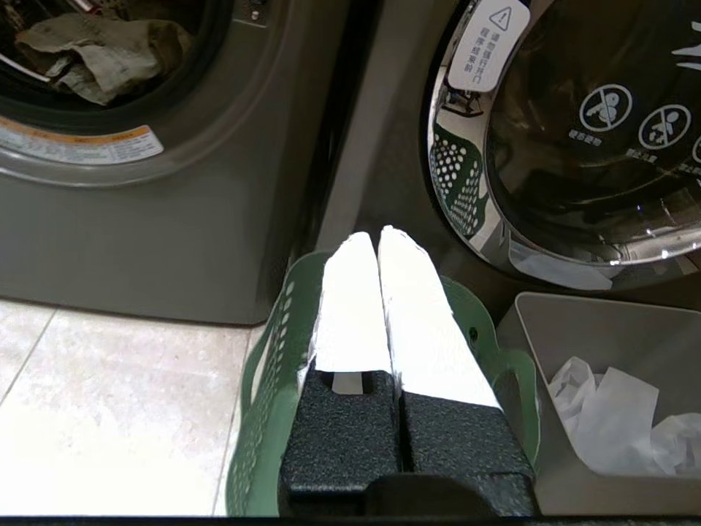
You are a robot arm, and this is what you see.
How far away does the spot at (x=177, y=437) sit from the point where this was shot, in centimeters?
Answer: 70.4cm
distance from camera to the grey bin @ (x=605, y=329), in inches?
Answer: 30.2in
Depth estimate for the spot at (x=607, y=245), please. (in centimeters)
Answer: 66.8cm
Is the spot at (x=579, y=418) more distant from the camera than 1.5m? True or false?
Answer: False
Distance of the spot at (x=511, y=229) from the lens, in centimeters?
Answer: 64.0cm
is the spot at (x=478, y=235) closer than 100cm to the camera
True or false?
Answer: True
